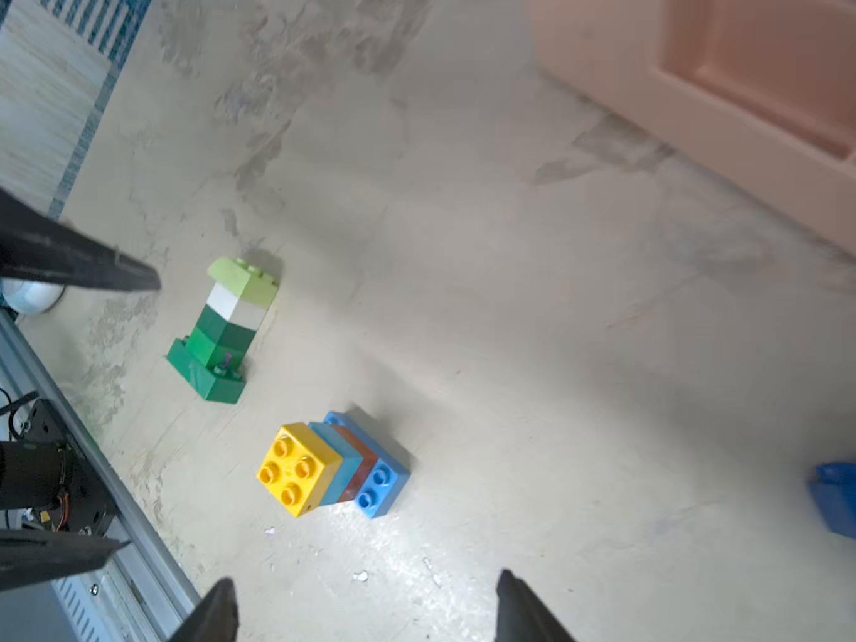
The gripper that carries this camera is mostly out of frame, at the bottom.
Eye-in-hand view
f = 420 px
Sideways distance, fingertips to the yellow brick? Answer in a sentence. Relative to the jaws, the side-to-side position of the yellow brick is 0.035m to the left.
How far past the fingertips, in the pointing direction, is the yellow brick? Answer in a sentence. Along the gripper's pointing direction, the yellow brick lies ahead of the fingertips by 0.110m.
